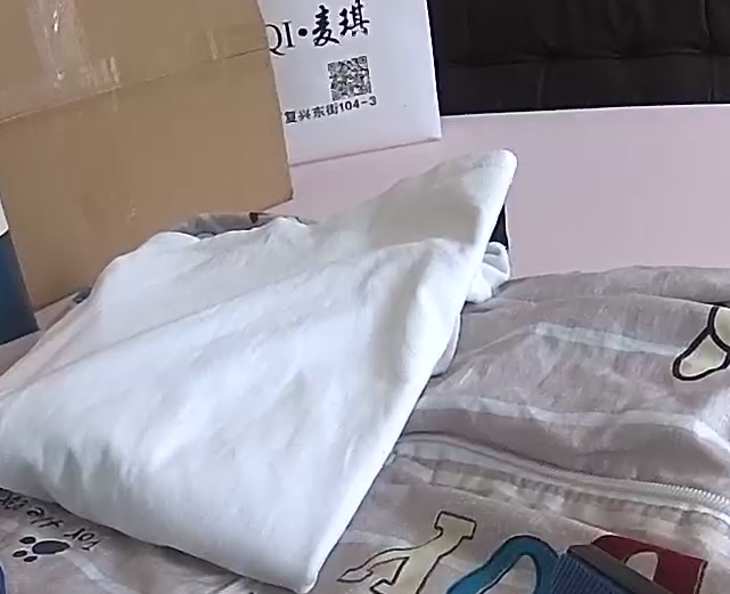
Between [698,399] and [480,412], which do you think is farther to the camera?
[480,412]

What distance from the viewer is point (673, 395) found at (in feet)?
0.875

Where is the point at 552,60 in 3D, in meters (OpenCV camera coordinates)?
(0.430, -0.532, 1.849)

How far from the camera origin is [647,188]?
64.1 centimetres

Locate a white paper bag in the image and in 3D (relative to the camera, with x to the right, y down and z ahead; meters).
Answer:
[347,34], at (-0.014, -0.275, 0.868)

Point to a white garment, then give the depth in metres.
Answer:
[234,376], 0.311 metres

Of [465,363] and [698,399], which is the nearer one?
[698,399]

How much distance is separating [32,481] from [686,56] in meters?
1.714

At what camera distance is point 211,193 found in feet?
2.358

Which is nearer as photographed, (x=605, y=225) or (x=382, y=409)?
(x=382, y=409)

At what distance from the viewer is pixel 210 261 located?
17.75 inches

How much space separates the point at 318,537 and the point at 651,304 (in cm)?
15.2

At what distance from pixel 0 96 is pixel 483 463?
447mm

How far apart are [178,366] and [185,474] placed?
56 millimetres

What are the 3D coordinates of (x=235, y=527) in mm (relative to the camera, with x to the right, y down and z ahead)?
(-40, 72, 257)

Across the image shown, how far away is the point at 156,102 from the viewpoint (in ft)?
2.175

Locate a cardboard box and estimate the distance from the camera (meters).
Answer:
(97, 46), 0.614 meters

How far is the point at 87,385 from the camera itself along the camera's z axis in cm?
30.0

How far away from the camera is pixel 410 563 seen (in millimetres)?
250

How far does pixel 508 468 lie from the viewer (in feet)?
0.914
